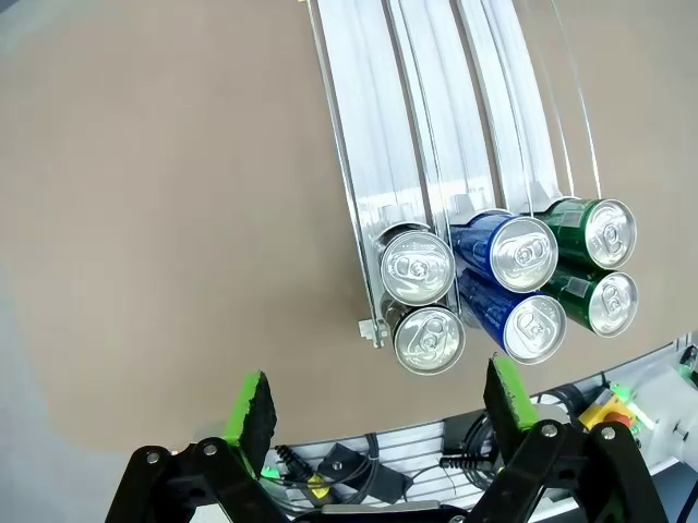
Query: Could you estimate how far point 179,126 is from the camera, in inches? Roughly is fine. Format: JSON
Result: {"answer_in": 15}
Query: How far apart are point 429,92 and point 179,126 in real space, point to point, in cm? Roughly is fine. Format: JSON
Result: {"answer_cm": 26}
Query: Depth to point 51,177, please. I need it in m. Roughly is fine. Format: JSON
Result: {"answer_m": 0.38}
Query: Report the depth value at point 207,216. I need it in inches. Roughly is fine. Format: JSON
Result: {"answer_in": 15}
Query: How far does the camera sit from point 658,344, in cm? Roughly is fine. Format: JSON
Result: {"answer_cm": 41}
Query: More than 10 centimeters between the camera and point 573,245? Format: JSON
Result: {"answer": true}
